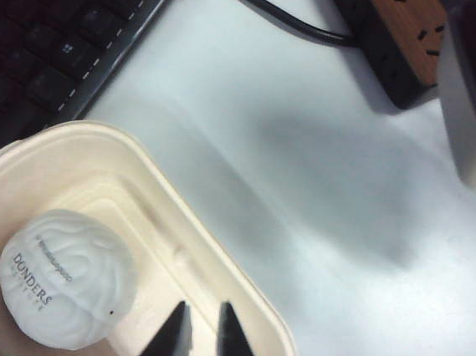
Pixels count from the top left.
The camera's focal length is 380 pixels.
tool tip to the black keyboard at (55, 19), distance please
19.7 cm
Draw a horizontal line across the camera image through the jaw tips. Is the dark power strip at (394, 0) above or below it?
above
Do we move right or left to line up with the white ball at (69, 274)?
left
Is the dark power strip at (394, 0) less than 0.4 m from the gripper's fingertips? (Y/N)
Y
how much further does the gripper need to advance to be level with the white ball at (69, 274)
6.2 cm
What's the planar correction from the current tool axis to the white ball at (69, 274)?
7.1 cm left, then 5.4 cm down
